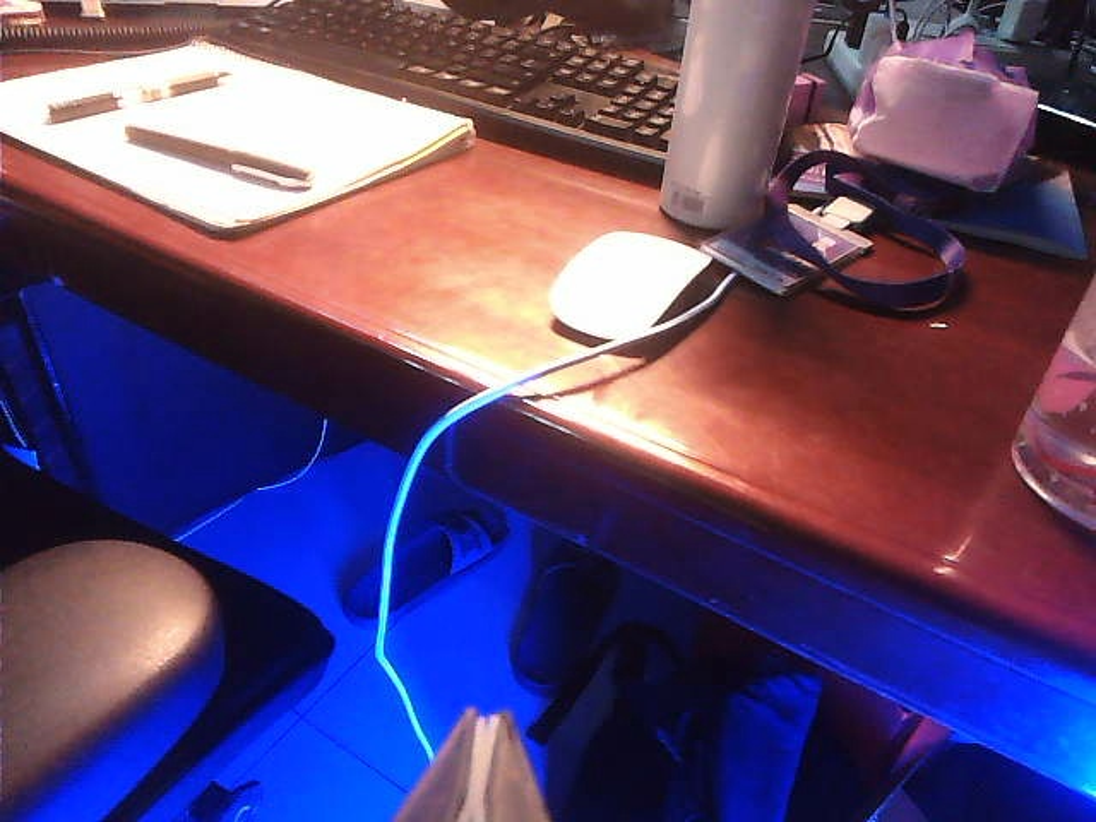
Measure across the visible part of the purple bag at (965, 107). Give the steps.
Actual size: about 10.9 cm
Edges: (865, 76), (1033, 129)
Size in the image = sqrt((1033 - 865)^2 + (129 - 76)^2) = 176 px
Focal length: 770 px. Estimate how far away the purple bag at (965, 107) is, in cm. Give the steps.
Depth = focal length * actual size / size in the image = 770 * 10.9 / 176 = 47.7 cm
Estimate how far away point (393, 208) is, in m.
0.470
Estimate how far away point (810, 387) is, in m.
0.353
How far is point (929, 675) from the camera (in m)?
0.281
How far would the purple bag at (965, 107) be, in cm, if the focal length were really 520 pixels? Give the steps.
Depth = focal length * actual size / size in the image = 520 * 10.9 / 176 = 32.2 cm
